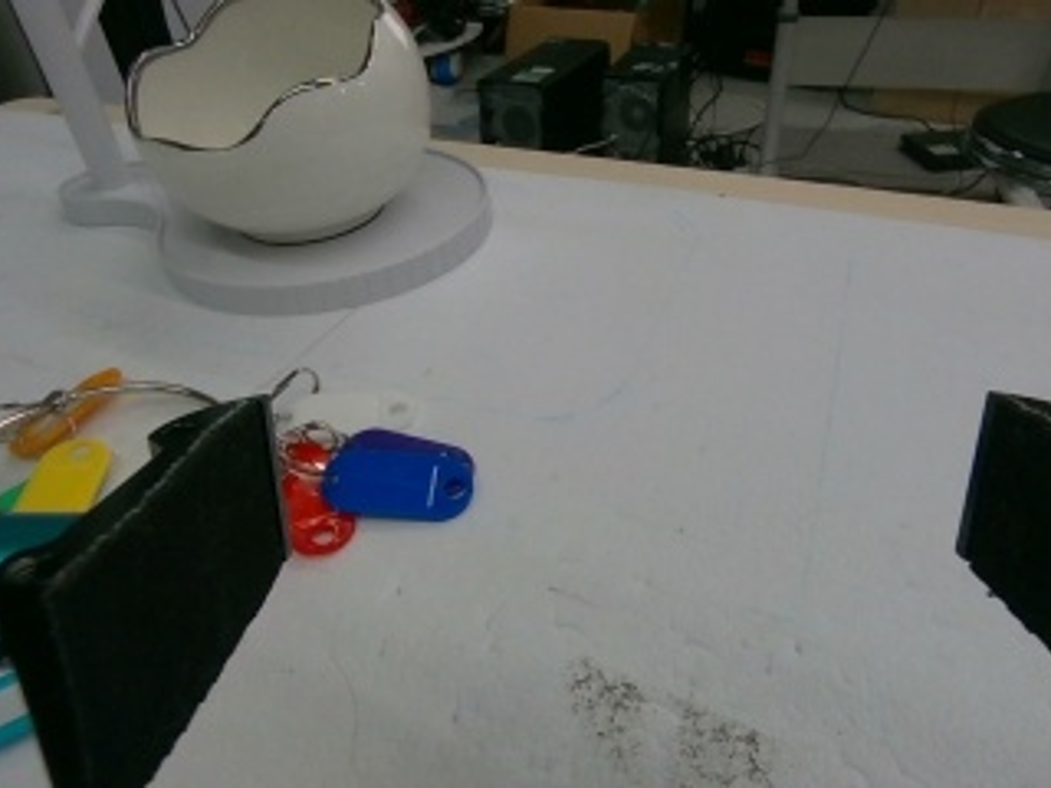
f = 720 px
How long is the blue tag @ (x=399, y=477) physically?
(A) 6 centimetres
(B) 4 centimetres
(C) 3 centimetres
(B)
